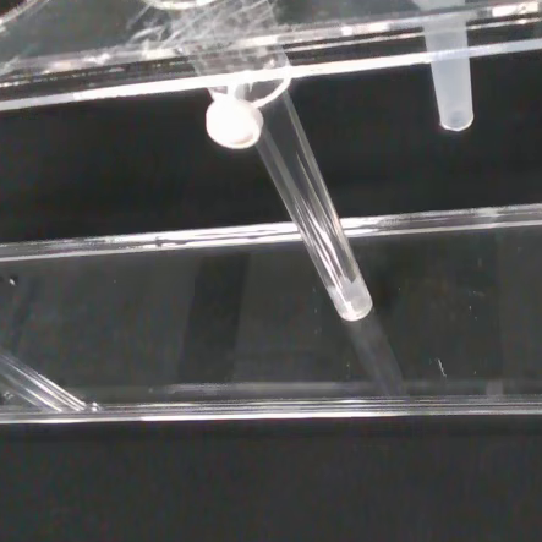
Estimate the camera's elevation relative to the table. 29 centimetres
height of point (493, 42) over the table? 18 centimetres
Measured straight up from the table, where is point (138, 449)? 0 centimetres
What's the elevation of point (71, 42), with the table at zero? 18 centimetres
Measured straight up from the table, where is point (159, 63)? 18 centimetres
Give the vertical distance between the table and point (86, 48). 18 centimetres
